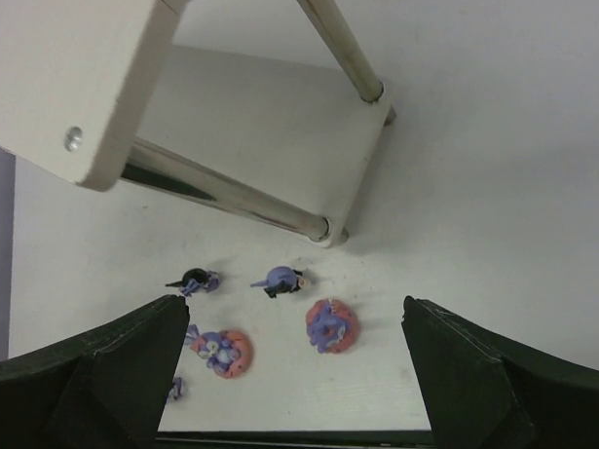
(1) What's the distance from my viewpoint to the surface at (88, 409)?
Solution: Around 6.7 centimetres.
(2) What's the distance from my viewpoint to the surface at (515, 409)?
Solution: Around 6.5 centimetres.
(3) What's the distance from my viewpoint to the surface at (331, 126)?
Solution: Around 43.1 centimetres.
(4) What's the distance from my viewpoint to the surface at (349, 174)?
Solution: Around 41.3 centimetres.
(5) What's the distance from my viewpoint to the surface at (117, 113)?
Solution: Around 16.0 centimetres.
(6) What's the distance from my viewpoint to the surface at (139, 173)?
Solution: Around 18.3 centimetres.
